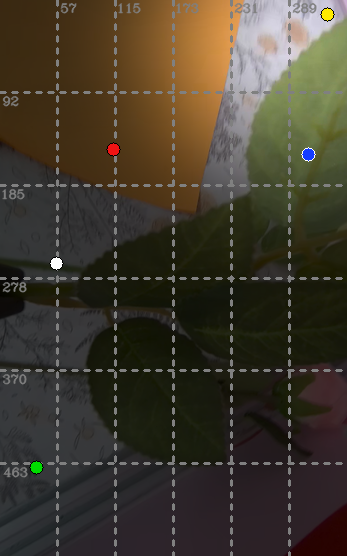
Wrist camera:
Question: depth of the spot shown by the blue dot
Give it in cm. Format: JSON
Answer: {"answer_cm": 7.8}

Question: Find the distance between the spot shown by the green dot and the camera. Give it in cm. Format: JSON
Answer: {"answer_cm": 21.4}

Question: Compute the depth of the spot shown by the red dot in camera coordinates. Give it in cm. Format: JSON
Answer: {"answer_cm": 25.6}

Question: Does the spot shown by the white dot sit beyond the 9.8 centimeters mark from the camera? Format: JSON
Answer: {"answer": true}

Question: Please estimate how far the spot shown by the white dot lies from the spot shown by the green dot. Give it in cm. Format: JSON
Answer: {"answer_cm": 15.1}

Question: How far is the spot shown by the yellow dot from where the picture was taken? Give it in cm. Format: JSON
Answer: {"answer_cm": 33.8}

